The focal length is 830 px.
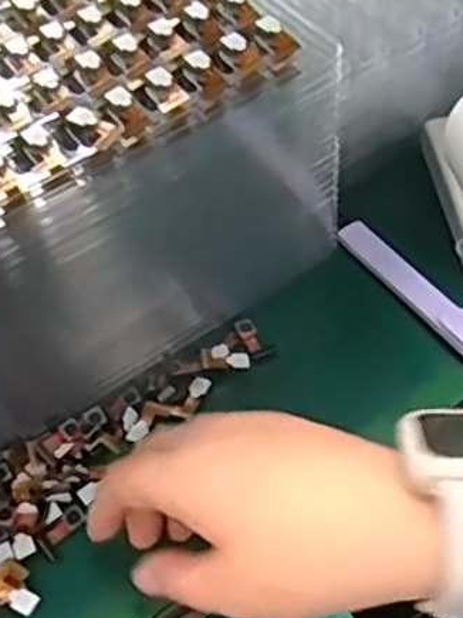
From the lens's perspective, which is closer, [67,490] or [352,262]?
[67,490]

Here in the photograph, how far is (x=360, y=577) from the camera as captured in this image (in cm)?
25.1

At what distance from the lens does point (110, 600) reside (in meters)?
0.34

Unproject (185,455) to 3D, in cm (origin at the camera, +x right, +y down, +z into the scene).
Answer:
(-1.6, 5.0, 28.5)

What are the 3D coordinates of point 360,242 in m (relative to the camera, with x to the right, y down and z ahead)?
(0.068, -0.035, 0.438)

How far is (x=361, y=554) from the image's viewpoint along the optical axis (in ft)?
0.82

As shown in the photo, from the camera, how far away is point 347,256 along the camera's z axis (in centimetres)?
43.8

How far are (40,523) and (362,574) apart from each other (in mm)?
159

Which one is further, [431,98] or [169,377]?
[431,98]

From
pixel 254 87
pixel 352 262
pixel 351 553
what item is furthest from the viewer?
pixel 352 262

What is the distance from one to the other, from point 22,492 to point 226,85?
0.623 ft

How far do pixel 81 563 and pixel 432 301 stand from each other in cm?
20.3

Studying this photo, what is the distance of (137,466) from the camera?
294 mm

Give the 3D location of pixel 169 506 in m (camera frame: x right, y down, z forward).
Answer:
(-0.020, 0.066, 0.277)

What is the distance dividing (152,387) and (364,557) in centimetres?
16.5

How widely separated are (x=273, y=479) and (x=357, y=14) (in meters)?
0.30

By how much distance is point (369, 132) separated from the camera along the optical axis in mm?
461

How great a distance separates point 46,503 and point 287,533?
0.458 ft

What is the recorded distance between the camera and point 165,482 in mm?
279

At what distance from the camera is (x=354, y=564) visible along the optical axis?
252 millimetres

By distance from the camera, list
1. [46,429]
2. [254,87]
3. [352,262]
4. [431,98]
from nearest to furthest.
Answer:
[254,87] → [46,429] → [352,262] → [431,98]

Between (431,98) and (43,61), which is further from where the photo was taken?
(431,98)

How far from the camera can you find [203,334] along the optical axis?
41.0cm
